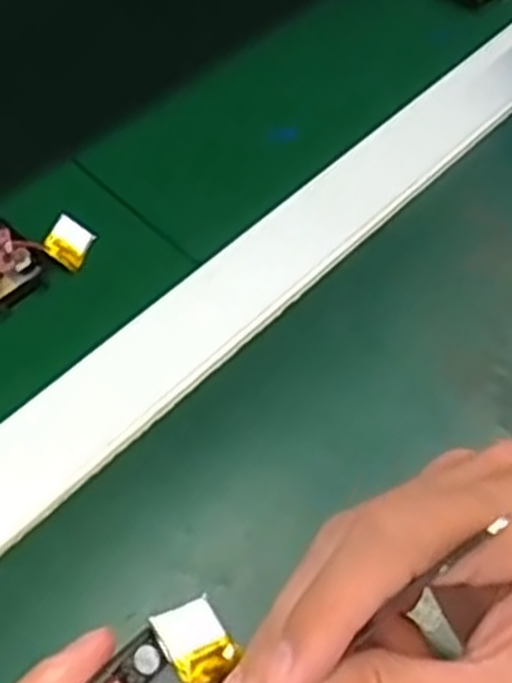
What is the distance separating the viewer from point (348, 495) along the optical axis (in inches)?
14.93

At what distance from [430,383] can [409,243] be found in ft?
0.233

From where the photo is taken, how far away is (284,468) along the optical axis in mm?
380

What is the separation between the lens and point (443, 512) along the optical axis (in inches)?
9.66

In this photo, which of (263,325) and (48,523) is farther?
(263,325)

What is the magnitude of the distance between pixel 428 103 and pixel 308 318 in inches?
6.58

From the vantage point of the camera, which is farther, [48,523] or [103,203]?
[103,203]

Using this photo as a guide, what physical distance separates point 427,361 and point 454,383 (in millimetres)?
14

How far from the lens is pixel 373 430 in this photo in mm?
399

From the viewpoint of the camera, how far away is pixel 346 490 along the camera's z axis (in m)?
0.381

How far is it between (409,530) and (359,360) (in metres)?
0.173

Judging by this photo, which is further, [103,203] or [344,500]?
[103,203]

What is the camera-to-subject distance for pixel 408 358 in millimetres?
416

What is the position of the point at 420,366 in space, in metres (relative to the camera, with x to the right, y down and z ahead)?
(0.070, 0.010, 0.415)

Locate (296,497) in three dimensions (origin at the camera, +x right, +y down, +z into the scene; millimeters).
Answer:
(15, 58, 374)

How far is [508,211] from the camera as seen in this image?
1.539 ft

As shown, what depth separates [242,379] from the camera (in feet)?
1.318

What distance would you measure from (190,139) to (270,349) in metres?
0.291

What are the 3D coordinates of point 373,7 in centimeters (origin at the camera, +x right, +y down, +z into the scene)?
(7.4, -20.7, 56.7)

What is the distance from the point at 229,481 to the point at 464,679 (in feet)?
0.456

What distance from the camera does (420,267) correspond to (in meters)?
0.440
